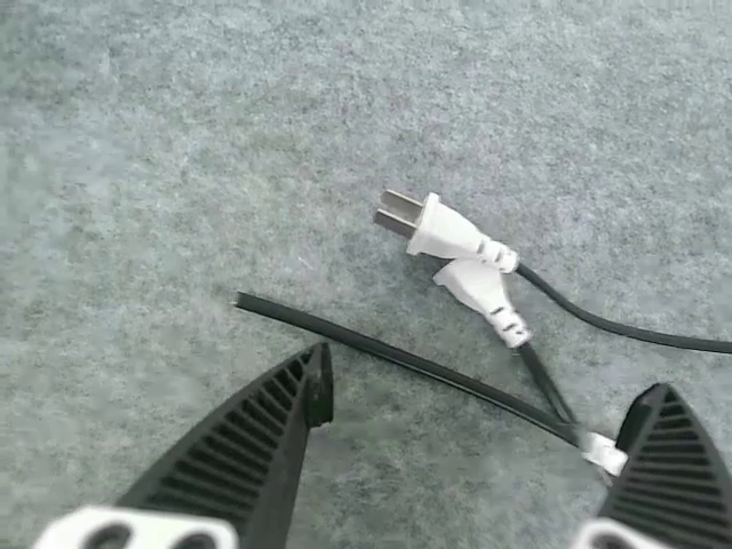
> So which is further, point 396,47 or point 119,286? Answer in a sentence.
Looking at point 396,47 and point 119,286, the one further back is point 396,47.
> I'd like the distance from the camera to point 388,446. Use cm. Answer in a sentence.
Looking through the camera, point 388,446 is about 16.0 centimeters away.
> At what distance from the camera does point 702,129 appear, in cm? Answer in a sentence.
Point 702,129 sits 24.5 centimeters from the camera.
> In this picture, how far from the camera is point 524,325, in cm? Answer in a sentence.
In camera coordinates, point 524,325 has a depth of 18.0 centimeters.
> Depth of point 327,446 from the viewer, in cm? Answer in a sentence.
Point 327,446 appears at a camera distance of 15.6 centimeters.
